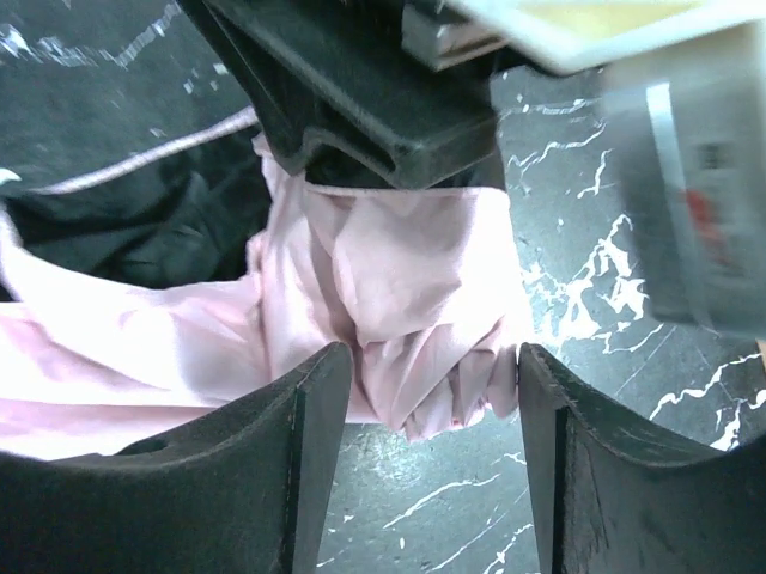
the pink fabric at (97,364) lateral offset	left 90 mm
